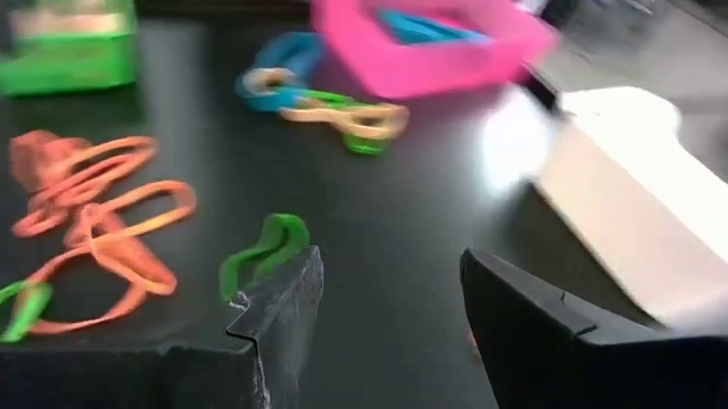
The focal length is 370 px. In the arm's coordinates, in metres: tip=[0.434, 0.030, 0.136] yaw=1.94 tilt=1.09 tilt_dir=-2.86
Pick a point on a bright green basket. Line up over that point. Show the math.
Bright green basket: pixel (61, 63)
Going straight down, the gripper lands at: (339, 392)
Gap right in the image ~ -0.244 m
Gap up in the image ~ 0.222 m
Image right, in the arm's axes = (cos(yaw), sin(yaw)) = (cos(1.94), sin(1.94)) = (-0.361, 0.933)
Image up, in the arm's axes = (-sin(yaw), cos(yaw)) = (-0.933, -0.361)
Move = gap right * image right + gap up * image up = -0.244 * (-0.361, 0.933) + 0.222 * (-0.933, -0.361) = (-0.119, -0.308) m
Goal = tip + move = (0.434, 0.030) + (-0.119, -0.308) = (0.315, -0.278) m
Length of the move = sqrt((-0.119)**2 + (-0.308)**2) = 0.330 m
Already lined up (within 0.02 m)? 0.330 >= 0.02, so no
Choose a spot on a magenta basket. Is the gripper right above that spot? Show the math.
Magenta basket: pixel (400, 72)
Going straight down, the gripper lands at: (339, 392)
Gap right in the image ~ 0.044 m
Gap up in the image ~ 0.296 m
Image right, in the arm's axes = (cos(yaw), sin(yaw)) = (cos(1.94), sin(1.94)) = (-0.361, 0.933)
Image up, in the arm's axes = (-sin(yaw), cos(yaw)) = (-0.933, -0.361)
Move = gap right * image right + gap up * image up = 0.044 * (-0.361, 0.933) + 0.296 * (-0.933, -0.361) = (-0.292, -0.066) m
Goal = tip + move = (0.434, 0.030) + (-0.292, -0.066) = (0.142, -0.036) m
Length of the move = sqrt((-0.292)**2 + (-0.066)**2) = 0.299 m
Lined up (within 0.02 m)? 0.299 >= 0.02, so no
